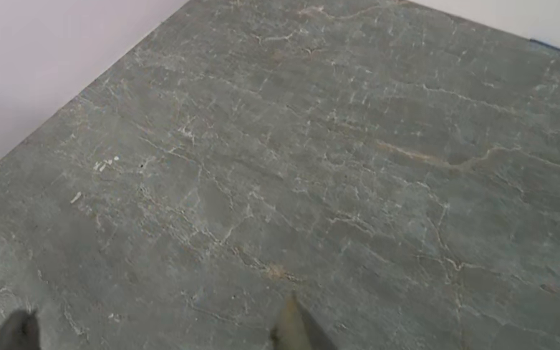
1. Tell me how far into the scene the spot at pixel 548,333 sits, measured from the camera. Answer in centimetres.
44.3 centimetres
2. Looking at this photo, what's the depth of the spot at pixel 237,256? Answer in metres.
0.513 metres
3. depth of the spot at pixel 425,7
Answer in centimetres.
64.3 centimetres
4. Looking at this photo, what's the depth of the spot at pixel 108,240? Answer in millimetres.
552 millimetres
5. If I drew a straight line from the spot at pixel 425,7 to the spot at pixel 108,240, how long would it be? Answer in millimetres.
472 millimetres
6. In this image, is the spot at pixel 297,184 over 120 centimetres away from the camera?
no
